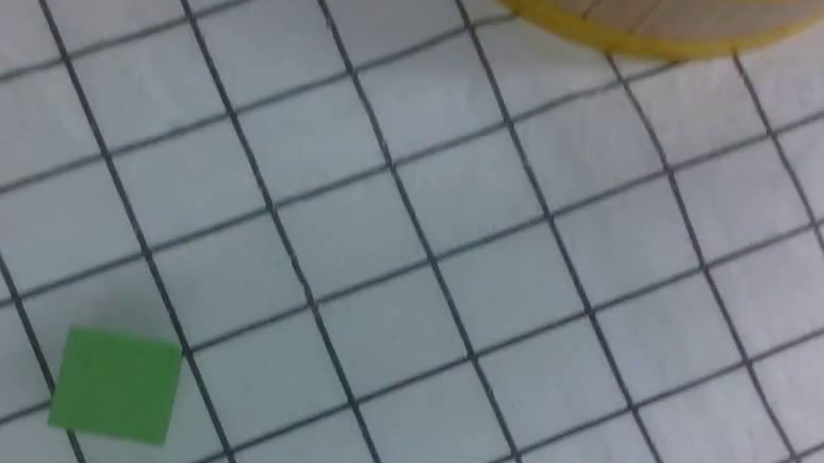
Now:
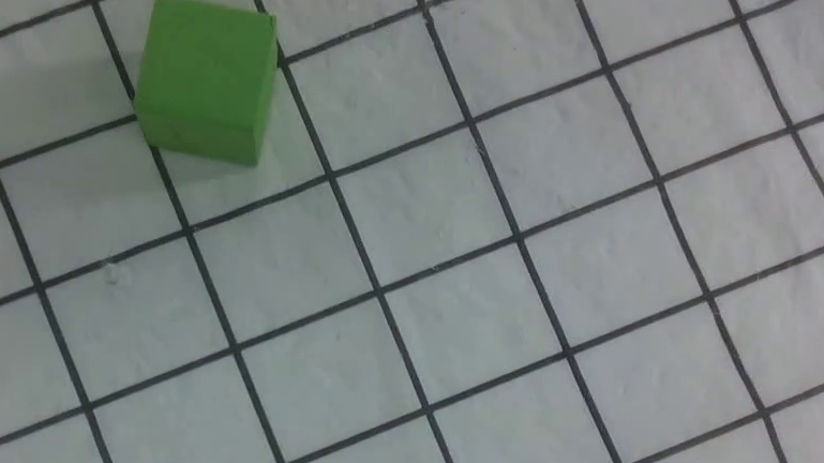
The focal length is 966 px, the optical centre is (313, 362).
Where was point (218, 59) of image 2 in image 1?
[124, 383]
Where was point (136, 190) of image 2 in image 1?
out of view
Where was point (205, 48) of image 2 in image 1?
[113, 374]
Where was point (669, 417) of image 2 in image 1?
out of view
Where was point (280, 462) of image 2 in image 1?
out of view
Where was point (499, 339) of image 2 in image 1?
out of view
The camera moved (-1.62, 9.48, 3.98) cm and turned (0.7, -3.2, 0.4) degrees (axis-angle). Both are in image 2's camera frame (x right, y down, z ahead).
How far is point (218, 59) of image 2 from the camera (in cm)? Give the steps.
Match in image 1: (124, 383)
Lens distortion: small
Corrected for the turn = (124, 383) rotated by (-0.7, 3.2, -0.4) degrees = (180, 396)
Disparity in y = 396 - 59 = 337 px
Pixels from centre = 396 - 362 = 34 px
Depth = (focal length * move down - pixels from centre * move ahead) / disparity = (966 * 9.48 - 34 * 3.98) / 337 = (9157.68 - 135.32) / 337 = 9022.36 / 337 = 26.8 cm
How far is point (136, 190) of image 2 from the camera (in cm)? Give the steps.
Match in image 1: out of view, so can't triangulate
Estimated depth: about 30.0 cm
